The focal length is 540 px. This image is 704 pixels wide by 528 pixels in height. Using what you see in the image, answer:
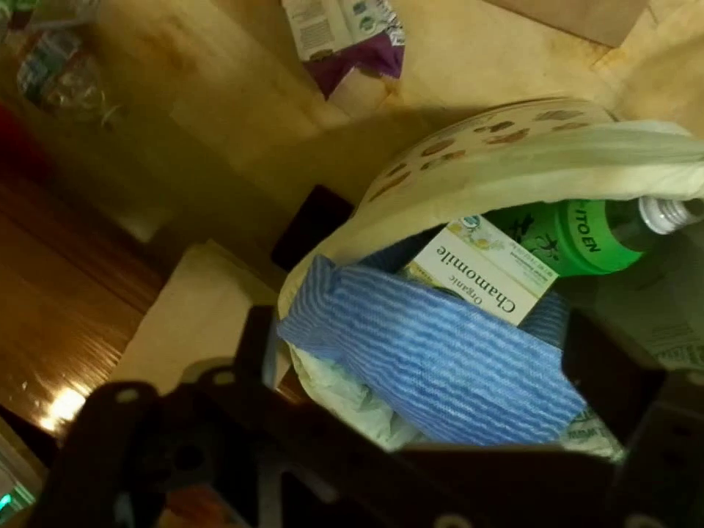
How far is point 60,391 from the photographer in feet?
1.697

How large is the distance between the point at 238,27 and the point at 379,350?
1.043 ft

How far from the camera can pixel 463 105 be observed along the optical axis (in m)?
0.469

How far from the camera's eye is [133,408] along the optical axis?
0.100 m

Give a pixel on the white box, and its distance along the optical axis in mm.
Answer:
(480, 270), 367 mm

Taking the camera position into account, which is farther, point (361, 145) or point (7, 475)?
point (7, 475)

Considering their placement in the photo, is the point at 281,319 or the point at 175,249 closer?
the point at 281,319

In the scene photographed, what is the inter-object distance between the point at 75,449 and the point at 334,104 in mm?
437

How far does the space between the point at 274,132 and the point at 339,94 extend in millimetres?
74

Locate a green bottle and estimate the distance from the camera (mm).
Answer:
(591, 239), 341 mm

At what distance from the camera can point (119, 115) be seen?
20.70 inches

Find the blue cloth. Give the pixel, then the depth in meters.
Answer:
(430,352), 0.314 meters

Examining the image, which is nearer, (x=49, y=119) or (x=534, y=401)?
(x=534, y=401)

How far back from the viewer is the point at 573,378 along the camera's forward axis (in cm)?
15.7

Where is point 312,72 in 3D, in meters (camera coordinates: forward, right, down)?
(0.433, -0.033, -0.155)

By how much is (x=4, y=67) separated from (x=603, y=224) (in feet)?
1.737

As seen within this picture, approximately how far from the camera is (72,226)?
44.5 centimetres

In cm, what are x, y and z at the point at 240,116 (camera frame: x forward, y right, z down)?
(50.8, -10.6, -14.1)

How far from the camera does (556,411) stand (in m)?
0.318

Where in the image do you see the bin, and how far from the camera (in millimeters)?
(502,173), 286 millimeters

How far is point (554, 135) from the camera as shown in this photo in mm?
316
